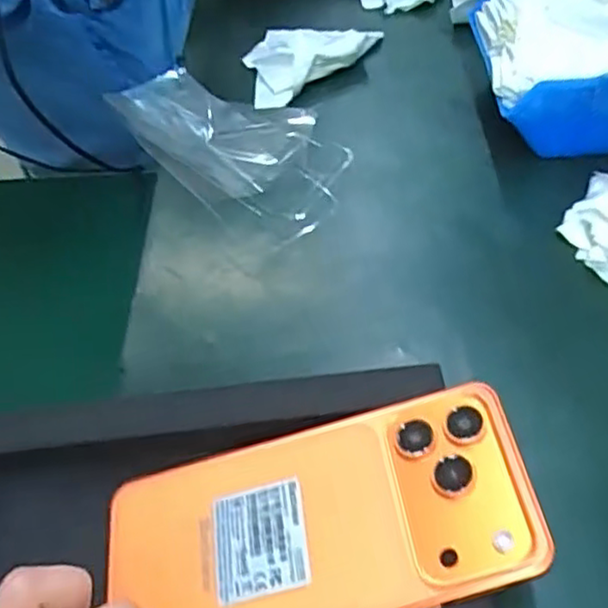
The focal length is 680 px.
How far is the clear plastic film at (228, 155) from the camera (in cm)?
45.8
